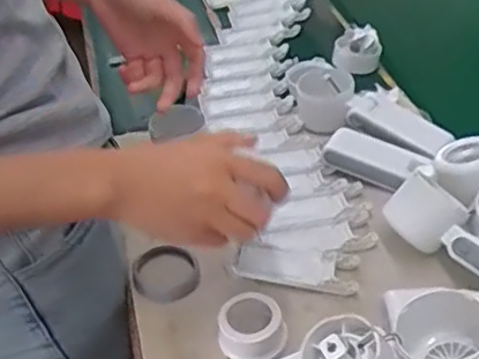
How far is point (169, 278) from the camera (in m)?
0.576
